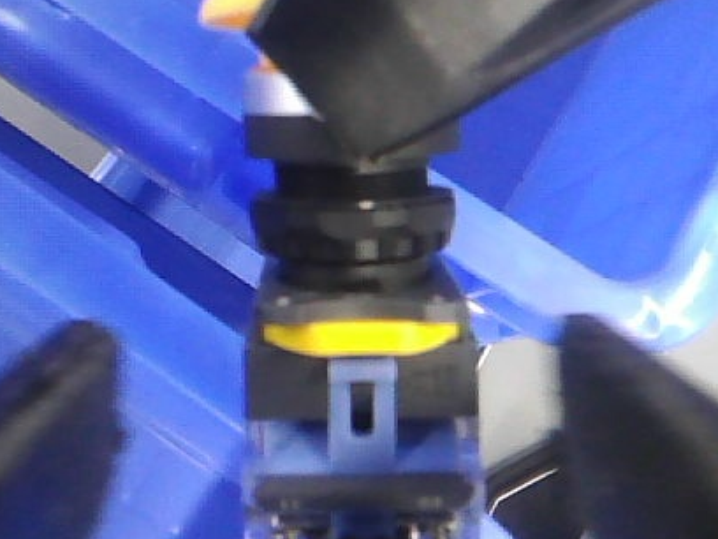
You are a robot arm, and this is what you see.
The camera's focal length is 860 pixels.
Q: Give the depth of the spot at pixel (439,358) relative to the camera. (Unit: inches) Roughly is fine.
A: Roughly 4 in from the viewpoint.
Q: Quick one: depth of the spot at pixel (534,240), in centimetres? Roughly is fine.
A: Maybe 19 cm.
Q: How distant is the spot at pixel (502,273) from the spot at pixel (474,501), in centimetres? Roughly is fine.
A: It comes to 8 cm.
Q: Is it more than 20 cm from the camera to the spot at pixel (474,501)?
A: no
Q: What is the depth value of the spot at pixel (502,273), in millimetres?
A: It's about 186 mm away.
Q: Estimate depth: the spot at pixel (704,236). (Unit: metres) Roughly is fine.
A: I'd say 0.20 m.
